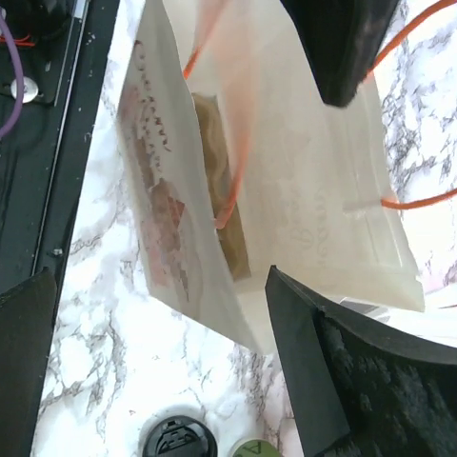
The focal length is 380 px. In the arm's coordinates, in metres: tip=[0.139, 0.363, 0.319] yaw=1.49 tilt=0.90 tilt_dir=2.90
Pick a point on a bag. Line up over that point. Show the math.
Bag: pixel (304, 218)
Going straight down, the gripper lands at: (121, 251)
Error right in the picture ~ 0.141 m
Error up in the picture ~ 0.030 m
Picture right, in the arm's axes = (cos(yaw), sin(yaw)) = (cos(1.49), sin(1.49)) = (0.081, 0.997)
Picture up, in the arm's axes = (-sin(yaw), cos(yaw)) = (-0.997, 0.081)
Move = error right * picture right + error up * picture up = 0.141 * (0.081, 0.997) + 0.030 * (-0.997, 0.081) = (-0.018, 0.143) m
Goal = tip + move = (0.139, 0.363) + (-0.018, 0.143) = (0.121, 0.506) m
Length of the move = sqrt((-0.018)**2 + 0.143**2) = 0.144 m
Lined up already (within 0.02 m)? 0.144 >= 0.02, so no
